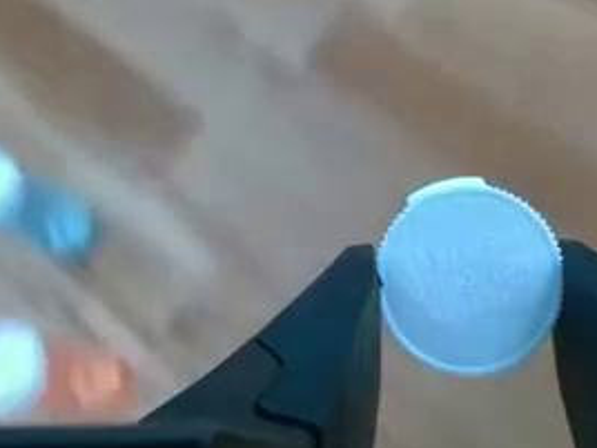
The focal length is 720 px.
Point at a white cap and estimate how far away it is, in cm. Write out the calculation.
Position in the image: (471, 277)
Endpoints: (456, 177), (486, 373)
Apparent size = sqrt((486 - 456)^2 + (373 - 177)^2) = 198 px
Actual size ≈ 2.6 cm
Depth = focal length * actual size / apparent size = 720 * 2.6 / 198 = 9.5 cm
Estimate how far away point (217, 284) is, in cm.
29.6
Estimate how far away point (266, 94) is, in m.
0.327
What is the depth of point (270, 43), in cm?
33.7
